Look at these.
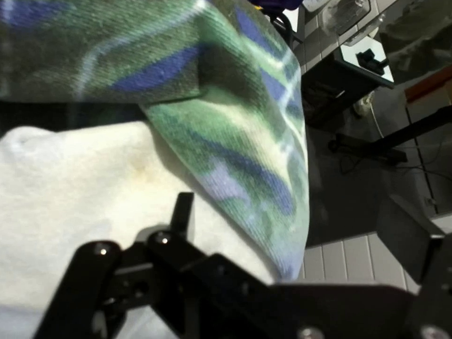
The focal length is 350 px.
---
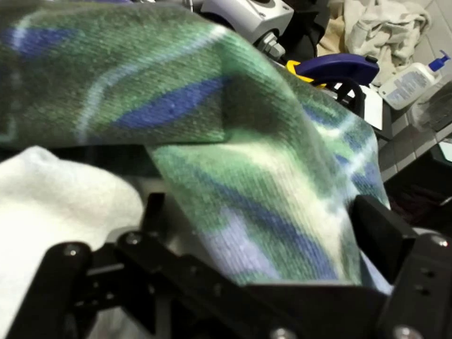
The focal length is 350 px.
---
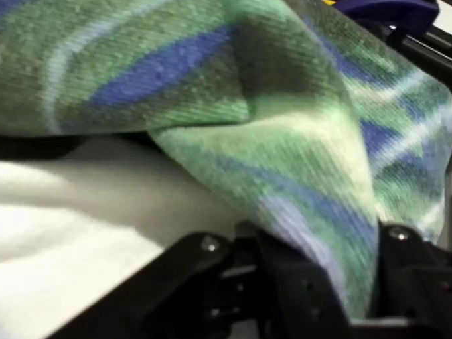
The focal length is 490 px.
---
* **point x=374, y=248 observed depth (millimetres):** 124
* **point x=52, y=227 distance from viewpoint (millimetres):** 150
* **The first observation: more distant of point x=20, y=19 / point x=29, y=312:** point x=29, y=312
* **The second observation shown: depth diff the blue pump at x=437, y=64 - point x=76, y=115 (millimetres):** 1006
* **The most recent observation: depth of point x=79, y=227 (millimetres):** 153
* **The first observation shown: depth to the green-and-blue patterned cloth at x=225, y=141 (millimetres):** 169
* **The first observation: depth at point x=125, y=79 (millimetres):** 162
